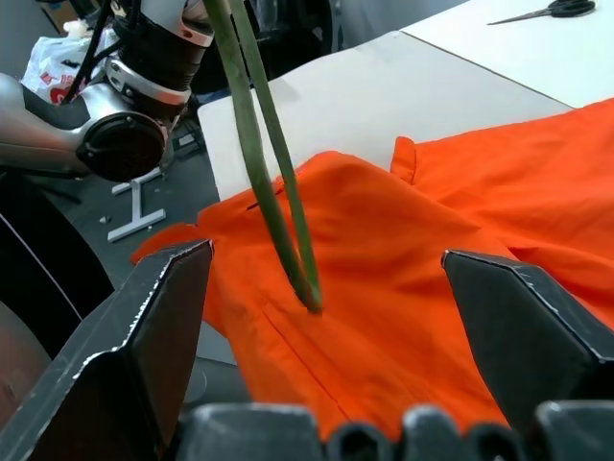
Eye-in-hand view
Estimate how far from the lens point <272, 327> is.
Roughly 24.6 cm
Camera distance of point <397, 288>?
Roughly 25.9 cm
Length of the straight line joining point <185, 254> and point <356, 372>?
Roughly 15.8 cm
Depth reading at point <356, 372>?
Roughly 21.1 cm
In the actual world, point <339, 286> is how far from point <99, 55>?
Roughly 25.0 cm
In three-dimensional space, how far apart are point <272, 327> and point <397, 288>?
Roughly 8.8 cm
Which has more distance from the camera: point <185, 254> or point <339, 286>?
Point <339, 286>
